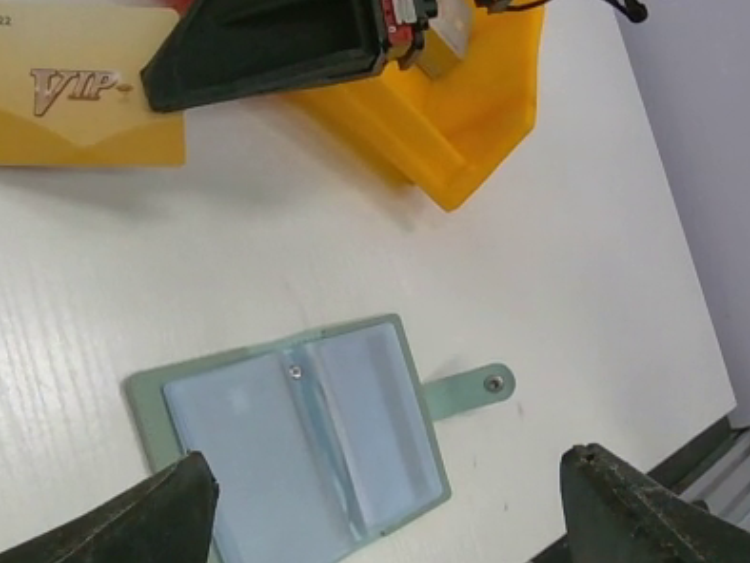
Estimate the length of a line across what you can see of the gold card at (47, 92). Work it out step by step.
Real size ≈ 5.3 cm
Endpoints: (47, 4), (47, 164)
Apparent size = 164 - 4 = 160 px
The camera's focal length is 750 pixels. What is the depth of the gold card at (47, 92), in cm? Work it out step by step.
Distance = focal length · real size / apparent size = 750 · 5.3 / 160 = 24.8 cm
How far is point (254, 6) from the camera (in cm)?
25.0
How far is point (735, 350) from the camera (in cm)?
79.3
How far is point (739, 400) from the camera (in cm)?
80.1
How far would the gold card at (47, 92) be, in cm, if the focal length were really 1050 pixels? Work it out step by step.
Distance = focal length · real size / apparent size = 1050 · 5.3 / 160 = 34.8 cm
